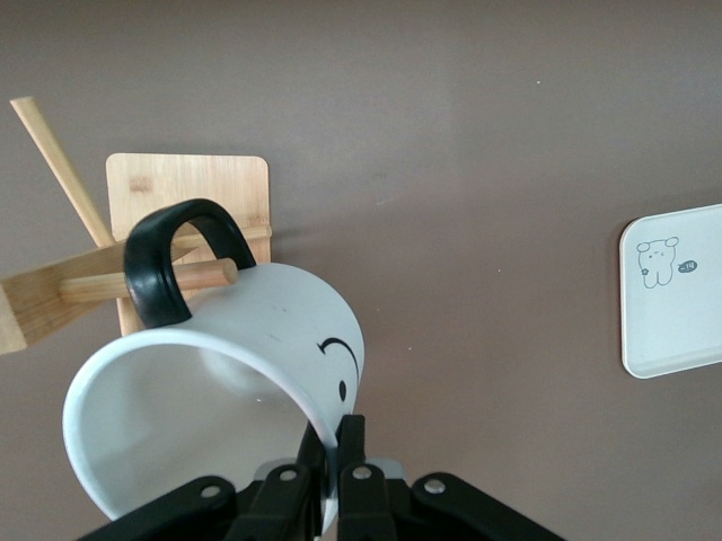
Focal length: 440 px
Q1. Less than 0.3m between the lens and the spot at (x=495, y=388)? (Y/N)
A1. N

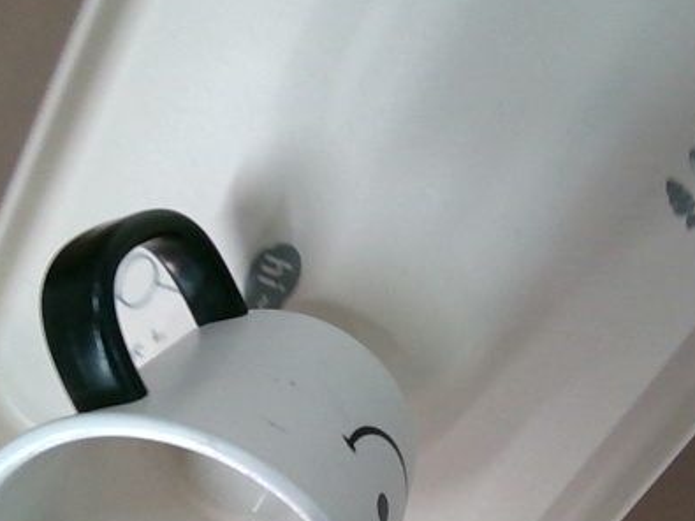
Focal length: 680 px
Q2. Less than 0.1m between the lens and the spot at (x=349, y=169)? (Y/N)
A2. N

